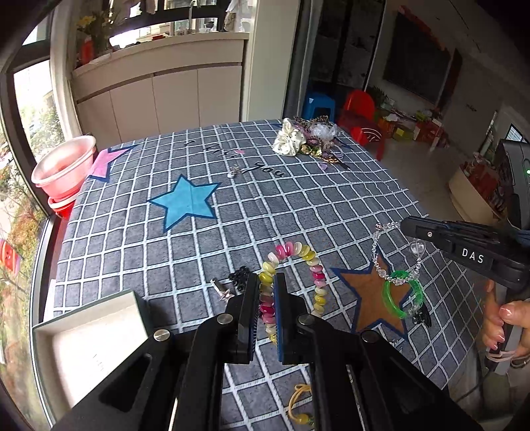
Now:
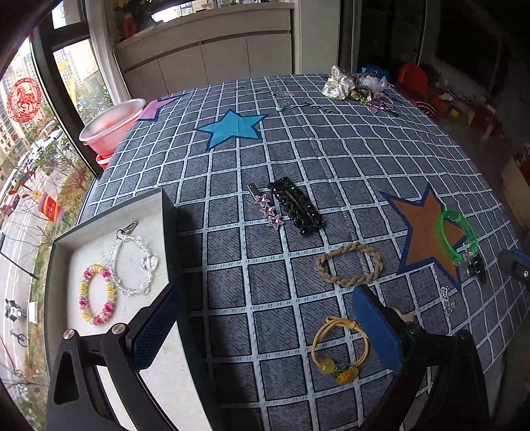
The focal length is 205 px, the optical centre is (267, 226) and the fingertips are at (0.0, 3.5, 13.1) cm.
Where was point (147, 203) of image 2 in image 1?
[120, 301]
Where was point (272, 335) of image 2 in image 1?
[256, 404]
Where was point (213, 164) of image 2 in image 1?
[173, 251]
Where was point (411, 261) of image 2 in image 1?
[360, 327]
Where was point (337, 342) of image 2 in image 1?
[306, 400]
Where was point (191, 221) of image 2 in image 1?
[165, 316]
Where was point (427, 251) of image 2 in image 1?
[374, 315]
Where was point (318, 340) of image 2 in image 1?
[292, 402]
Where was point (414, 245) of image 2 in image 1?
[363, 312]
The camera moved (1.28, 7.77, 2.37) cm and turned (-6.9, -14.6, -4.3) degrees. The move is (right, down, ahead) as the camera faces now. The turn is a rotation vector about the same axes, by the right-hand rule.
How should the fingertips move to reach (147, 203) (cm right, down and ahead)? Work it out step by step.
Same point in image 1: (120, 301)
Lens distortion: too large to triangulate
Depth: about 20.5 cm
Right of the camera: about -13.8 cm
Down from the camera: about -2.7 cm
From the fingertips = (right, down, depth) - fingertips = (-13.8, -2.7, 20.5) - (0.0, 3.5, 13.1) = (-13.8, -6.2, 7.4) cm
Between the fingers? no
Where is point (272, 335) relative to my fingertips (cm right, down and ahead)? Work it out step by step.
Same point in image 1: (256, 404)
Lens distortion: too large to triangulate
Depth: about 15.0 cm
Right of the camera: about 0.4 cm
Down from the camera: about 8.9 cm
From the fingertips = (right, down, depth) - fingertips = (0.4, 8.9, 15.0) - (0.0, 3.5, 13.1) = (0.4, 5.4, 1.9) cm
Between the fingers? no
